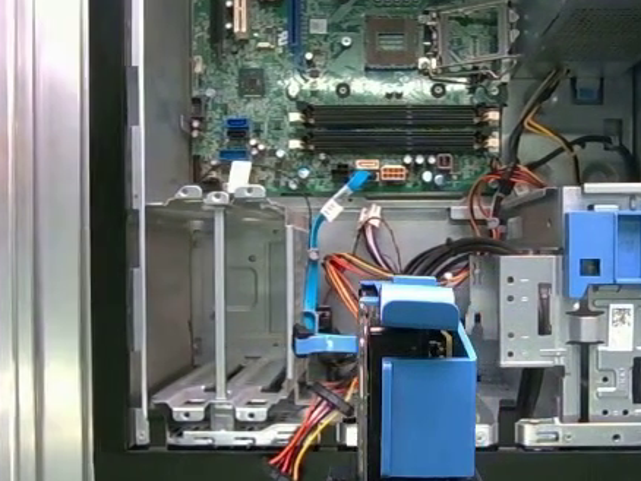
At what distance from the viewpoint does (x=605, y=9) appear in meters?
0.32

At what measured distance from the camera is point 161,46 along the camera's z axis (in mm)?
409

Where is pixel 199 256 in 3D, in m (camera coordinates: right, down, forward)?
(-0.098, 0.014, 0.484)

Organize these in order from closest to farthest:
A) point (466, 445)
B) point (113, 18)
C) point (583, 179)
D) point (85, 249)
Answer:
point (466, 445) < point (113, 18) < point (583, 179) < point (85, 249)

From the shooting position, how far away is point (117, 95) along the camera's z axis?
31.4 cm

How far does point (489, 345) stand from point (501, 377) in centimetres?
2.7

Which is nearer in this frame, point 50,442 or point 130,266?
point 130,266

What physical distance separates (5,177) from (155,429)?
0.30 meters

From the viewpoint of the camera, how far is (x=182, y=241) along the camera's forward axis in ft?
1.51

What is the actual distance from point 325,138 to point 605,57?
8.41 inches

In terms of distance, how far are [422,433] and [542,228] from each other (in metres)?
0.26

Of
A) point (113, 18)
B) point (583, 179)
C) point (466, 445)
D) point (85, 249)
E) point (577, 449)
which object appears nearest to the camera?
point (466, 445)

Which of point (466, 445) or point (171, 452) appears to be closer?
point (466, 445)

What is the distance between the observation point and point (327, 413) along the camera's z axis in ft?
0.99

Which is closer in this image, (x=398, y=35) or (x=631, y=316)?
(x=631, y=316)

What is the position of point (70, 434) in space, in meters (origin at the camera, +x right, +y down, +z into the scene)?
(-0.210, 0.165, 0.500)

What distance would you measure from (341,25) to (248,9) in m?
0.07

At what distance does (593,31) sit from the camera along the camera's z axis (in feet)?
1.17

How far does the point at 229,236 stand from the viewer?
1.578 ft

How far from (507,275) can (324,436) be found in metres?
0.13

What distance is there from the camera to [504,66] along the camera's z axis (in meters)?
0.44

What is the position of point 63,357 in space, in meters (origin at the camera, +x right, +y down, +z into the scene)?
(-0.215, 0.099, 0.500)

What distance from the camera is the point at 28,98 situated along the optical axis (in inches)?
19.95
